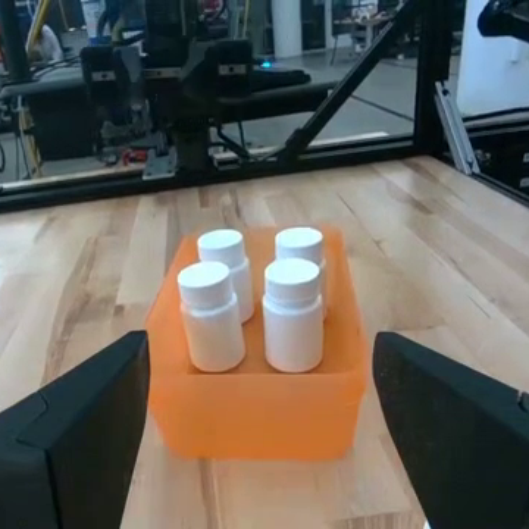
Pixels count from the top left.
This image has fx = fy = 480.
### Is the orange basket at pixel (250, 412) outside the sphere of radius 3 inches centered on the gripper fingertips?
yes

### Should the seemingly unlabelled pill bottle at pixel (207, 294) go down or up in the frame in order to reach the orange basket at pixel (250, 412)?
down

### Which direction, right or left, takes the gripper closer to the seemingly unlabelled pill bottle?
left

